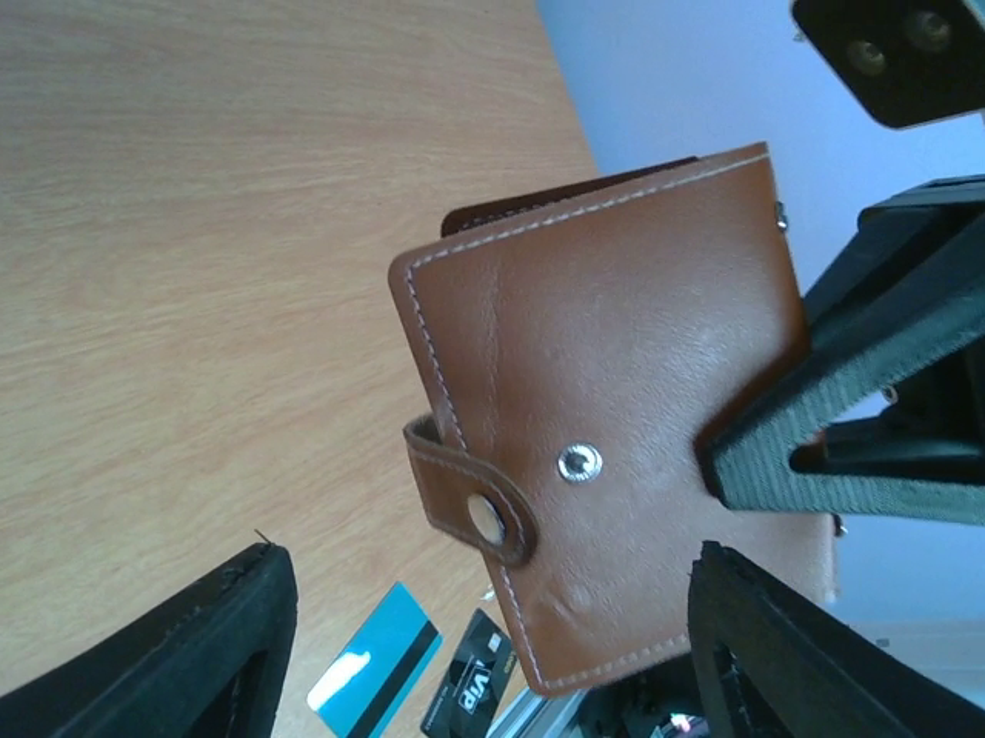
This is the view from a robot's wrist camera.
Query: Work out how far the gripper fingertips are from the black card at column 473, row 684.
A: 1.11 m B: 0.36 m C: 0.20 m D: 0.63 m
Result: B
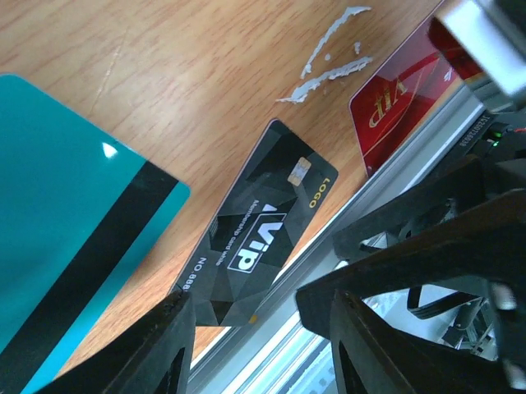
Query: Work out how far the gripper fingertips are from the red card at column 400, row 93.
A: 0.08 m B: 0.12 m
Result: B
